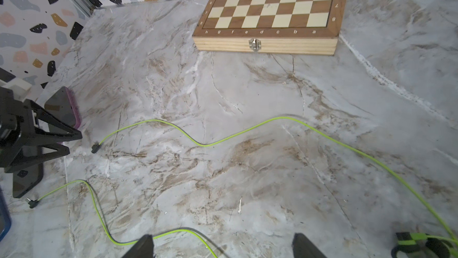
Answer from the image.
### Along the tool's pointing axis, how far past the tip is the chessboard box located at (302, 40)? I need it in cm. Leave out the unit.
23.0

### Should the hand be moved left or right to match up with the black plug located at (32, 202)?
left

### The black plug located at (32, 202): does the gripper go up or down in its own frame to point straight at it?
down

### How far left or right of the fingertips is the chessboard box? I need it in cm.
right: 11.3

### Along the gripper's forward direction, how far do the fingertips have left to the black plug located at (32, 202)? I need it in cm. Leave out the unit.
18.6

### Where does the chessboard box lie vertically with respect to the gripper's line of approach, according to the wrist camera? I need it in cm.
up: 10.0

